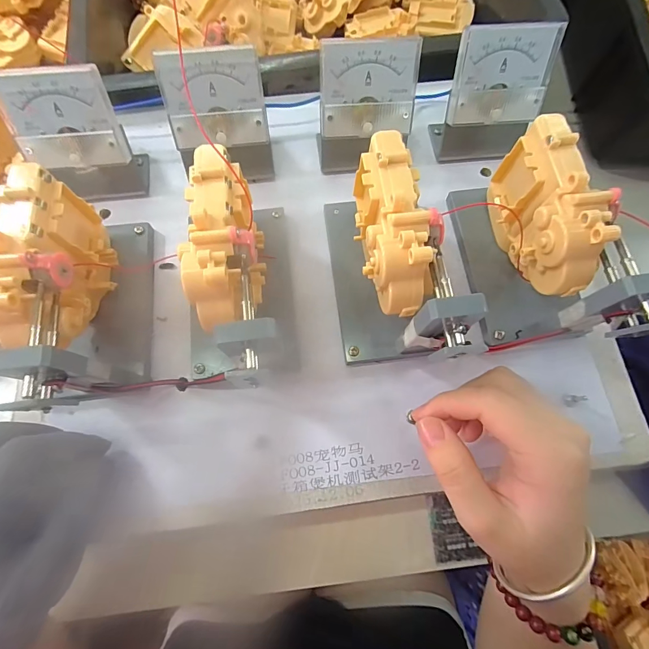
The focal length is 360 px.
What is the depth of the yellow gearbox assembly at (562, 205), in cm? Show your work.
Edges: (504, 156), (596, 273)
True size ≈ 9.2 cm
Apparent size = √((596 − 504)² + (273 − 156)²) = 149 px
Distance from the camera = focal length × true size / apparent size = 360 × 9.2 / 149 = 22.2 cm
